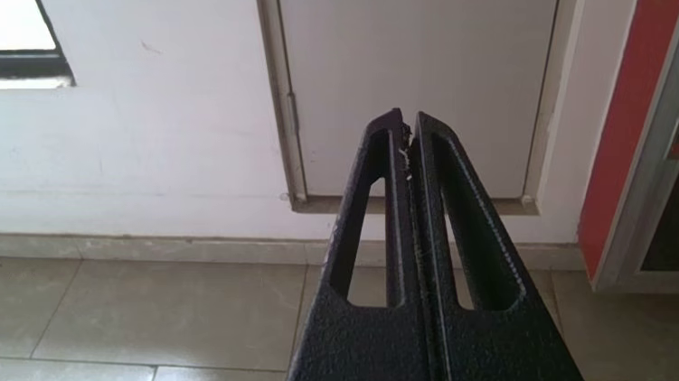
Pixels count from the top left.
the spot at pixel (625, 59)/the tiled floor at (3, 330) closer to camera: The spot at pixel (625, 59).
nearer the camera, the spot at pixel (617, 259) or the spot at pixel (203, 311): The spot at pixel (617, 259).
depth to the spot at pixel (513, 183): 4.3 feet.
the spot at pixel (108, 117) depth (from camera): 4.1 feet.
